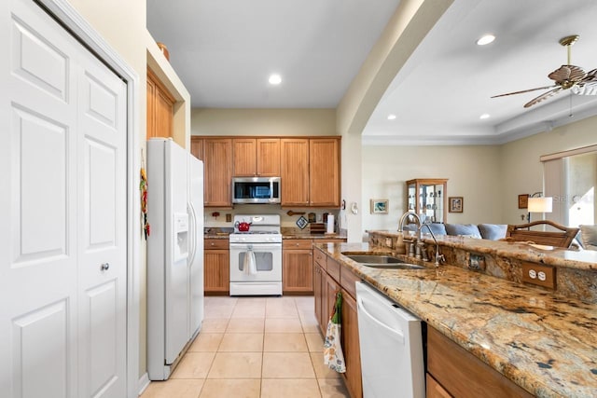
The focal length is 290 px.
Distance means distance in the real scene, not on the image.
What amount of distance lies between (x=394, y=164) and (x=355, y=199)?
2.83 meters

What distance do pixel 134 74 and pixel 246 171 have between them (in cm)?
265

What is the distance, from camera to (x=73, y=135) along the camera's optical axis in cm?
136

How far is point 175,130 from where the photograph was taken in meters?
3.07

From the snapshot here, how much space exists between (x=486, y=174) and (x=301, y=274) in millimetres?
5147

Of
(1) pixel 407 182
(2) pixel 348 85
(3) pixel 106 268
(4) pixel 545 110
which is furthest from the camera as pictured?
(1) pixel 407 182

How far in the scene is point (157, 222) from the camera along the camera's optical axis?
2100 mm

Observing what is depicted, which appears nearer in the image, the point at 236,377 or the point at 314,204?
the point at 236,377

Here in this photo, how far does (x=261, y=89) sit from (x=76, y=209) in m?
3.14

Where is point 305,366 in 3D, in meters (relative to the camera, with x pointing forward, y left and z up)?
(2.28, -0.06, -1.34)

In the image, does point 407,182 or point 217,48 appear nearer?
point 217,48

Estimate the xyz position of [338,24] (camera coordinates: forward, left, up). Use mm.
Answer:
(2658, -368, 1617)

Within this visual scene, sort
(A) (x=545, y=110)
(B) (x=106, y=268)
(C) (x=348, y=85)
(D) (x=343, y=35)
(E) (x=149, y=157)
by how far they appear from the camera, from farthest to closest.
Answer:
(A) (x=545, y=110) > (C) (x=348, y=85) > (D) (x=343, y=35) > (E) (x=149, y=157) > (B) (x=106, y=268)

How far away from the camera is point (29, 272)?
1113mm

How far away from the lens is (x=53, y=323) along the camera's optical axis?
1238mm

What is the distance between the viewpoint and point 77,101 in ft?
4.58

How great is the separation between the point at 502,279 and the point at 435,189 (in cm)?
507

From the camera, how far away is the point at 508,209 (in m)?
6.32

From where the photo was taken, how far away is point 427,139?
21.0ft

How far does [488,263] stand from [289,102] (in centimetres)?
373

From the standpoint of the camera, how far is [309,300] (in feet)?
13.2

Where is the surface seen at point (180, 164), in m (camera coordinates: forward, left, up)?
(2.33, 0.96, 0.28)
